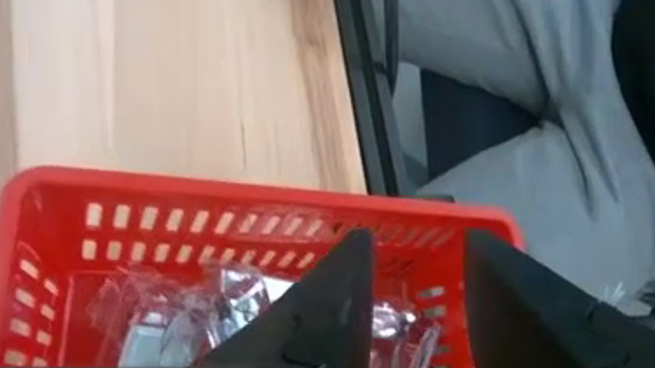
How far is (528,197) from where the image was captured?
57.7cm

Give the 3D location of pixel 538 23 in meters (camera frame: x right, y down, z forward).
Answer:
(0.250, -0.190, 0.641)

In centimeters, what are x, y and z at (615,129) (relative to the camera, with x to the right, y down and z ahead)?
(32.1, -6.0, 60.3)

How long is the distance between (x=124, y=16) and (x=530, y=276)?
0.649 ft

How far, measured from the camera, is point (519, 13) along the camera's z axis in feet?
2.120

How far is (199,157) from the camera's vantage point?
0.719ft

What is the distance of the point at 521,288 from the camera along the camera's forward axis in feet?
0.256

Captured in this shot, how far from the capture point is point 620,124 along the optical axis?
606 mm

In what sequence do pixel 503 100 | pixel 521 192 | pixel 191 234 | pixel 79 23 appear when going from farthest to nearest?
pixel 503 100
pixel 521 192
pixel 79 23
pixel 191 234

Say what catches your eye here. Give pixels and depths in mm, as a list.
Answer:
- seated person (650, 98): 592 mm

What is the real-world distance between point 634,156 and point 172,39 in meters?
0.543

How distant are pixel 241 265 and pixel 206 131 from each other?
6.2cm

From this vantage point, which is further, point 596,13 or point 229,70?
point 596,13

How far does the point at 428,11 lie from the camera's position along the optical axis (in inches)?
25.96

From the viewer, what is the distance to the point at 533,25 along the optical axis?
0.643 m

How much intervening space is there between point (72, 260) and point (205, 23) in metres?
0.113

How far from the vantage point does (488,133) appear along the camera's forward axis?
0.693m

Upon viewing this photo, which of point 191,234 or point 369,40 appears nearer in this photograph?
point 191,234
